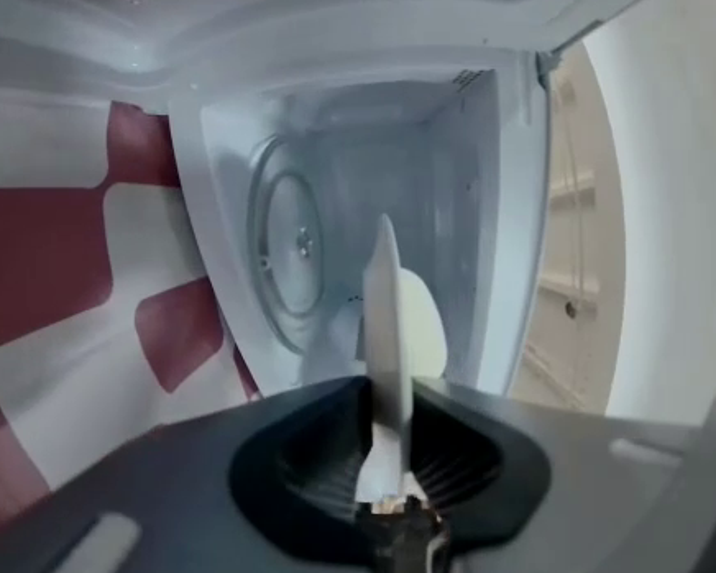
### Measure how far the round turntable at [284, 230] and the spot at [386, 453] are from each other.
The distance separating the round turntable at [284, 230] and the spot at [386, 453] is roughly 21.0 centimeters.

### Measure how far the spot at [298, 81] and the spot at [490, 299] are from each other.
The distance separating the spot at [298, 81] and the spot at [490, 299] is roughly 18.7 centimeters.

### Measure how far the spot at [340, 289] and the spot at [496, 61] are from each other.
The distance separating the spot at [340, 289] and the spot at [496, 61] is roughly 38.5 centimeters.

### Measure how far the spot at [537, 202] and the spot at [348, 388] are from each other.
The distance separating the spot at [537, 202] and the spot at [348, 388] is roughly 14.8 centimeters.

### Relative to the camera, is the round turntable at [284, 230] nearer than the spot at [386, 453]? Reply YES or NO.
NO

